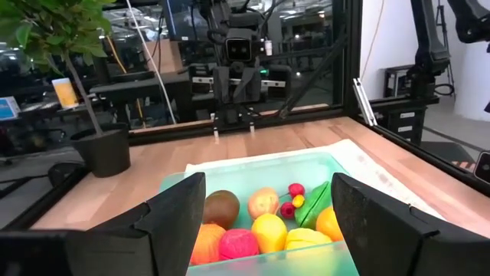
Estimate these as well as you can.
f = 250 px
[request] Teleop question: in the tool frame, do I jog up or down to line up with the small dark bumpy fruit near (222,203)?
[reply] down
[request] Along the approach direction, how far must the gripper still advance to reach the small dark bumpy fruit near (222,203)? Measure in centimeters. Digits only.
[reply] 18.6
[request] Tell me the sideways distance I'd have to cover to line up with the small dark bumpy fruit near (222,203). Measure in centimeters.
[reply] left by 4.4
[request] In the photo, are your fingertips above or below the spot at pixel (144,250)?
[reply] above
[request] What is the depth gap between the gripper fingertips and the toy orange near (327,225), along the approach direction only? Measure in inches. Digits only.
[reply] 5.0
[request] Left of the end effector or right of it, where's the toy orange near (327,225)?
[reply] right
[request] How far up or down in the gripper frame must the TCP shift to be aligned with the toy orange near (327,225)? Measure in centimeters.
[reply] down by 12.4
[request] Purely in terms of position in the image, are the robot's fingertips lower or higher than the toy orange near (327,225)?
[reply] higher
